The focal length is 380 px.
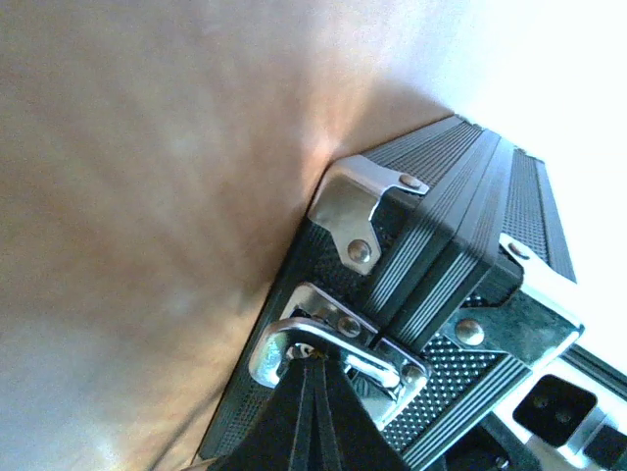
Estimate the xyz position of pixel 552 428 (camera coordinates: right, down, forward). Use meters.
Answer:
(0.148, 0.116, 0.231)

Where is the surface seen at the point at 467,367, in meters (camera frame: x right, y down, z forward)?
(0.046, 0.037, 0.110)

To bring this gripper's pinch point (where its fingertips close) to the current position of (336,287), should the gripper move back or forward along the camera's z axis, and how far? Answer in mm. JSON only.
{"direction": "forward", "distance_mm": 22}

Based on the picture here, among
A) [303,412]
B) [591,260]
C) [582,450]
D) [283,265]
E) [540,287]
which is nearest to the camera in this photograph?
[303,412]

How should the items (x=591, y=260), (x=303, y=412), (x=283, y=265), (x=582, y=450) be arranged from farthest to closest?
(x=591, y=260) → (x=582, y=450) → (x=283, y=265) → (x=303, y=412)

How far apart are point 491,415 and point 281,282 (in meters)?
0.16

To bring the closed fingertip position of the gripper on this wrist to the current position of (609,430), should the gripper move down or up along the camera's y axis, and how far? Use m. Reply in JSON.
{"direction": "down", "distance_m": 0.075}

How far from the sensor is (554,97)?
35.2cm

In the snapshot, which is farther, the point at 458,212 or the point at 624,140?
the point at 624,140

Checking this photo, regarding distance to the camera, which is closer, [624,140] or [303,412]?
[303,412]

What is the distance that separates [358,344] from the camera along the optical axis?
0.10 metres

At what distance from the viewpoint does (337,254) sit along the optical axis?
0.379 ft

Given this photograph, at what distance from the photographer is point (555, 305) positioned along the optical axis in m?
0.10

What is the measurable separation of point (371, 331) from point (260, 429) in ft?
0.19

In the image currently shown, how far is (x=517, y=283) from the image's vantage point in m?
0.10

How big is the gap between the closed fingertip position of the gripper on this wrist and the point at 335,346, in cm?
0.9

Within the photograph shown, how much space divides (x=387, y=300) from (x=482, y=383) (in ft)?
0.12

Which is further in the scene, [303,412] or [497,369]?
[497,369]

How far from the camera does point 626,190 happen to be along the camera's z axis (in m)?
0.37

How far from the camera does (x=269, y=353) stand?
10.0cm

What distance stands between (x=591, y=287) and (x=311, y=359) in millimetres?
571

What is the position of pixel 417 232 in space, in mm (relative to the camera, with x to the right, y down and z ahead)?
(29, -2, 104)

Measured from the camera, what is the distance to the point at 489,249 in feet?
0.34

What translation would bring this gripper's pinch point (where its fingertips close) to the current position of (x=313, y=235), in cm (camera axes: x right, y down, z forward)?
(0.0, -3.5, 2.3)

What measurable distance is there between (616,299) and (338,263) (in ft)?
1.81

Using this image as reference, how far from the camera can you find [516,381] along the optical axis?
0.11 meters

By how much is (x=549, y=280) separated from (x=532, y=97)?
331 mm
